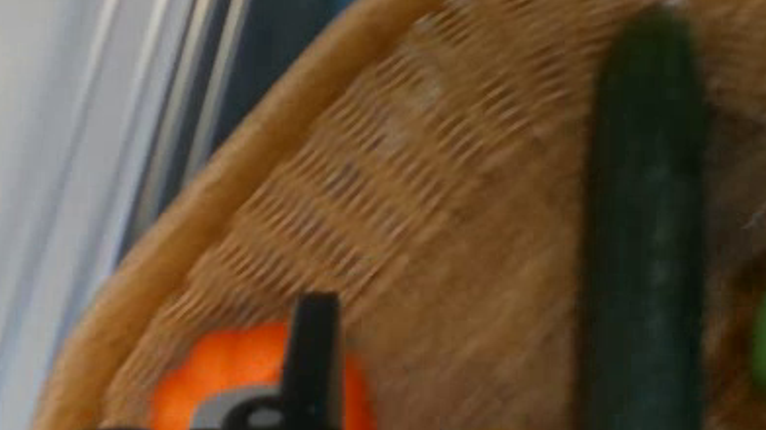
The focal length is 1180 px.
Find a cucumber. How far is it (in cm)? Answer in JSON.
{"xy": [639, 368], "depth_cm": 34.5}
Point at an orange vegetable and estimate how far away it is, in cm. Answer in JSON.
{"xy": [231, 358], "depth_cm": 39.6}
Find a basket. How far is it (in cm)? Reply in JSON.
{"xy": [401, 176], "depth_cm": 44.1}
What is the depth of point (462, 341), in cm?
41.8
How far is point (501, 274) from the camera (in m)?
0.42
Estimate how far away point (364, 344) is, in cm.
43.2
